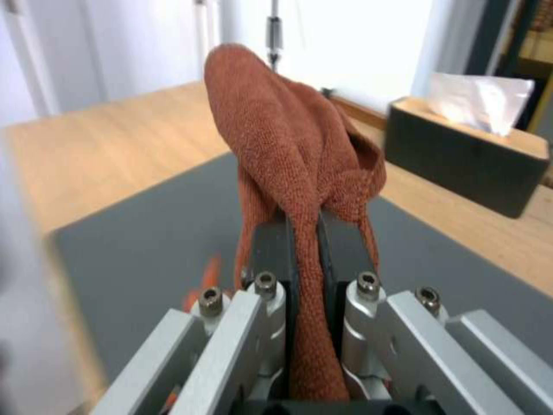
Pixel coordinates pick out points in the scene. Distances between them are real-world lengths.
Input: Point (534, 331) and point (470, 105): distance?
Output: Roughly 26.5 cm
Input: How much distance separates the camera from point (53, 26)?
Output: Roughly 62.6 cm
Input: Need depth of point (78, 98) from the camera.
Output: Roughly 69.6 cm
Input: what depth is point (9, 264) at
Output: Roughly 69.3 cm
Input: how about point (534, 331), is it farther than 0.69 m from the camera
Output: No
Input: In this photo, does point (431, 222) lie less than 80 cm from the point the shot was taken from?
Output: Yes
